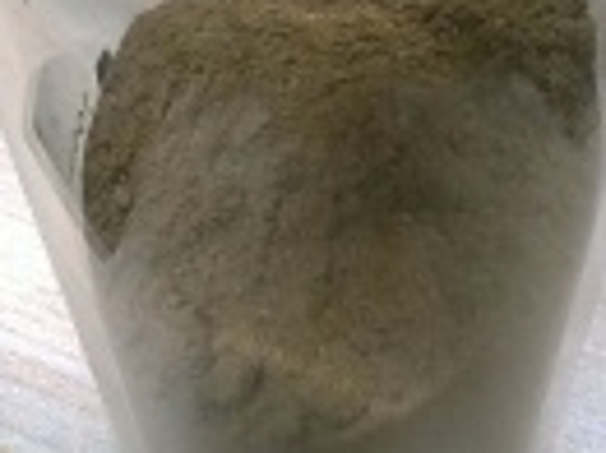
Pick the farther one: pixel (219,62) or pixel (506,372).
pixel (506,372)
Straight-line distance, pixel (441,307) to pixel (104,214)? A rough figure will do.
roughly 30 millimetres
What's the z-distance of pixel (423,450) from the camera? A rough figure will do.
roughly 105 millimetres
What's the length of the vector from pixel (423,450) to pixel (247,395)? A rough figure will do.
roughly 20 millimetres
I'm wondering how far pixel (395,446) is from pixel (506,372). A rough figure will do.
roughly 14 millimetres
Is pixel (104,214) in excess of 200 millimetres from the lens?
no
